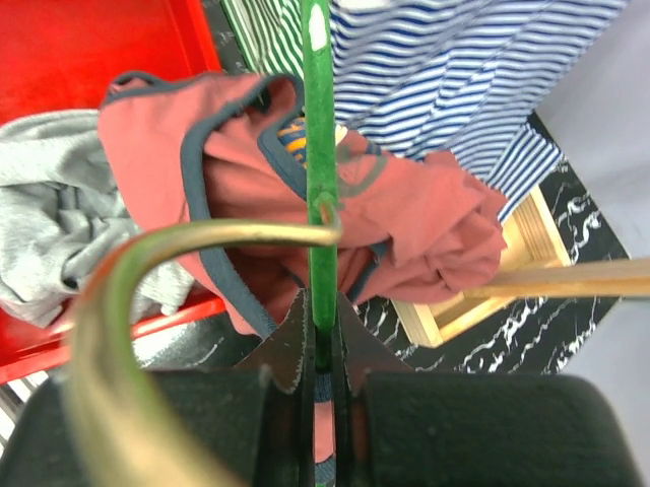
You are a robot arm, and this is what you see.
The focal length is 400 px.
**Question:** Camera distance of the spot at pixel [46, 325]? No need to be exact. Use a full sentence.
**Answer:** The depth at the spot at pixel [46, 325] is 37 centimeters.

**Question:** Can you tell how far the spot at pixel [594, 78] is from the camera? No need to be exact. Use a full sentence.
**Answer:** The spot at pixel [594, 78] appears at a camera distance of 51 centimeters.

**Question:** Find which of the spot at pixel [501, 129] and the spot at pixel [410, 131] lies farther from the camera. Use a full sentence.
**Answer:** Between the spot at pixel [501, 129] and the spot at pixel [410, 131], the one lying at greater depth is the spot at pixel [501, 129].

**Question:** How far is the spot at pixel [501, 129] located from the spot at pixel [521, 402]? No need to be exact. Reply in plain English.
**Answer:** Straight-line distance, the spot at pixel [501, 129] to the spot at pixel [521, 402]: 48 centimeters.

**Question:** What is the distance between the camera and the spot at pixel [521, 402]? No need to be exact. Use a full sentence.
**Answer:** The depth at the spot at pixel [521, 402] is 3 centimeters.

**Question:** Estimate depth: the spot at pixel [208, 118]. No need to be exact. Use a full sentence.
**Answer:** The spot at pixel [208, 118] sits 29 centimeters from the camera.

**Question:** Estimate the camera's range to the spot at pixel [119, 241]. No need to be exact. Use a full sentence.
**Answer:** The z-distance from the camera to the spot at pixel [119, 241] is 34 centimeters.

